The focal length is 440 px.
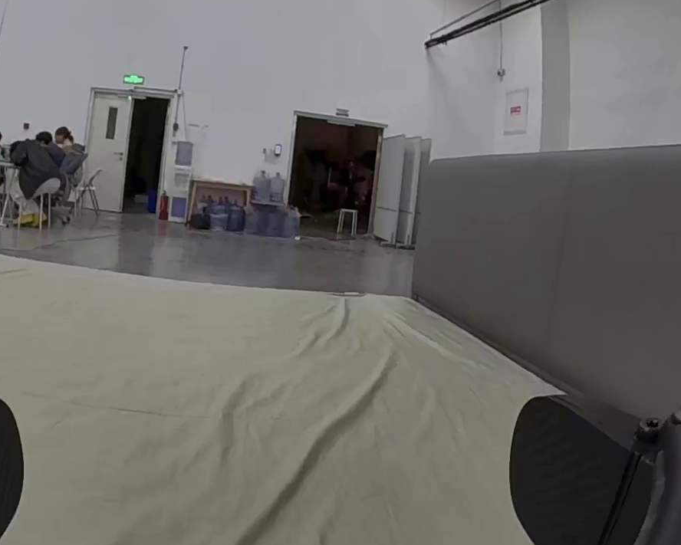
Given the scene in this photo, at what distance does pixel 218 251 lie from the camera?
4929 mm

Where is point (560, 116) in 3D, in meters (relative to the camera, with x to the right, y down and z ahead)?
(4.184, -2.640, 7.139)

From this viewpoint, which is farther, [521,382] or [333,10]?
[333,10]

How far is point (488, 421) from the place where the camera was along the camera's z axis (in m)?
0.738

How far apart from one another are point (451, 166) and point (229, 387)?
0.976m

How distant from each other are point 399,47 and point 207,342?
7735mm

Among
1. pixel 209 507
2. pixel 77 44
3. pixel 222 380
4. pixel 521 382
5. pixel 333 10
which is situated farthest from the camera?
pixel 333 10

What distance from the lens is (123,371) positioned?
712 mm

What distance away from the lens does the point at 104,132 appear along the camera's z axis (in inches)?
240.54

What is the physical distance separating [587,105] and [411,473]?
26.912ft

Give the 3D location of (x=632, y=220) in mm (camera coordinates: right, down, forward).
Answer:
(546, -69, 703)

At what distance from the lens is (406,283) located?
4.619 m

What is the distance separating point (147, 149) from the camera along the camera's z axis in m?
6.526

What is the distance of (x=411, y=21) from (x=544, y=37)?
2549 millimetres

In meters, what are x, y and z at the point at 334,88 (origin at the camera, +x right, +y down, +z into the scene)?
(-0.038, -3.147, 7.049)

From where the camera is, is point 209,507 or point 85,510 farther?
point 209,507

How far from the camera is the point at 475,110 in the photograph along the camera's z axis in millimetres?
7974

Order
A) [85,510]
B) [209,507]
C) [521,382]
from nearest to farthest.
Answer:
1. [85,510]
2. [209,507]
3. [521,382]

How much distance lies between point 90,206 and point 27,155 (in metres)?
2.575

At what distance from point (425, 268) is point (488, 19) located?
6023mm

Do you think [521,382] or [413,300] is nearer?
[521,382]

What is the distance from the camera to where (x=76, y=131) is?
586.9 cm

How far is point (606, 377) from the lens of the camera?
744 mm
